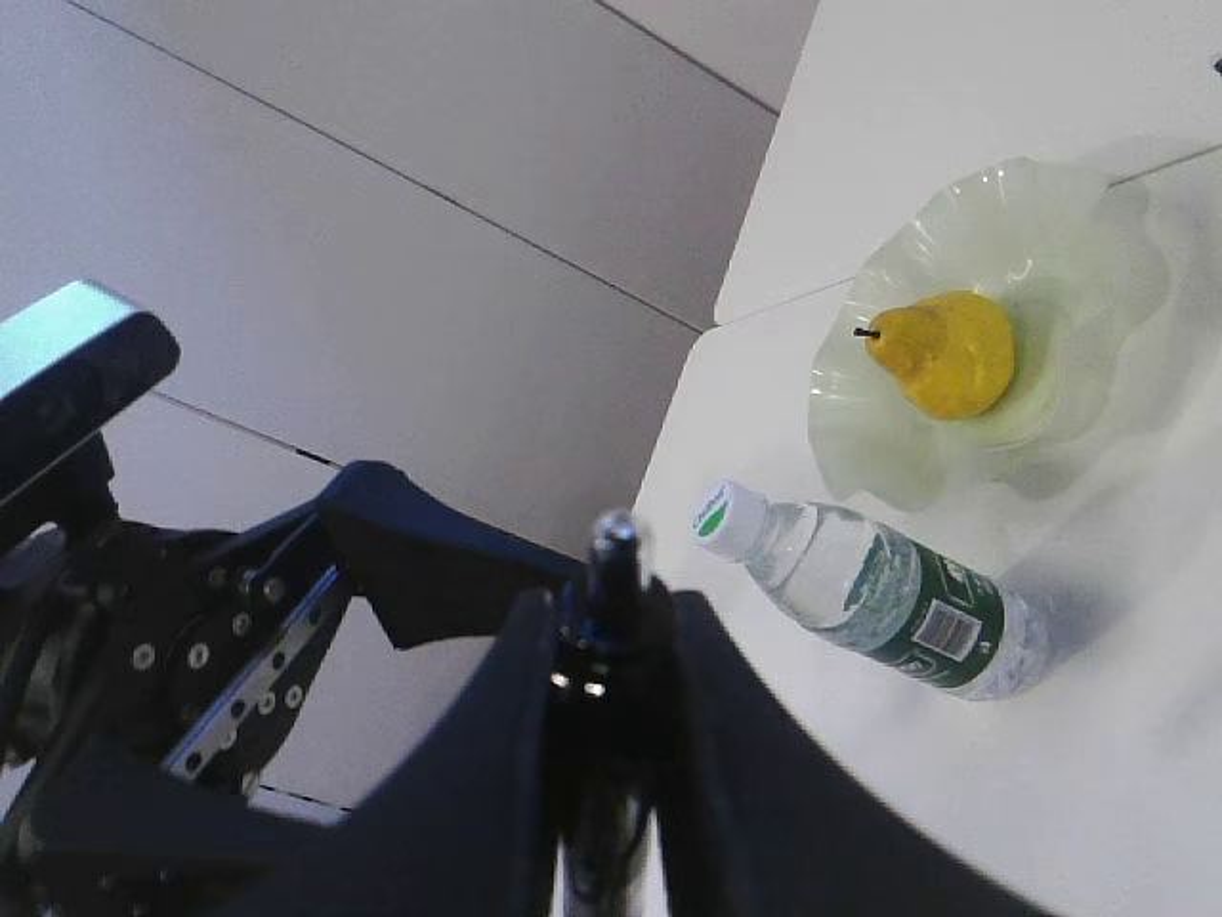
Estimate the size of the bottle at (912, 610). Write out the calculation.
Real size ≈ 18.5 cm
Endpoints: (702, 502), (1040, 677)
Size in the image = sqrt((1040 - 702)^2 + (677 - 502)^2) = 381 px
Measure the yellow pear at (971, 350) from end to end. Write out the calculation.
Real size ≈ 6.7 cm
Endpoints: (894, 374), (1013, 338)
Size in the image = sqrt((1013 - 894)^2 + (374 - 338)^2) = 124 px
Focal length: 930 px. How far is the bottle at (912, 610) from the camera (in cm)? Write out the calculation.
Depth = focal length * real size / size in the image = 930 * 18.5 / 381 = 45.2 cm
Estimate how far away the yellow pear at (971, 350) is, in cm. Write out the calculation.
Depth = focal length * real size / size in the image = 930 * 6.7 / 124 = 50.2 cm
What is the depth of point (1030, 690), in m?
0.446
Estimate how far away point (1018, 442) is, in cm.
49.3
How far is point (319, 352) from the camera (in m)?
1.269
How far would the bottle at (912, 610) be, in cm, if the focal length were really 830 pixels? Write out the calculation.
Depth = focal length * real size / size in the image = 830 * 18.5 / 381 = 40.3 cm
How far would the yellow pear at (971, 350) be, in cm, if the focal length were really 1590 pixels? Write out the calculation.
Depth = focal length * real size / size in the image = 1590 * 6.7 / 124 = 85.9 cm
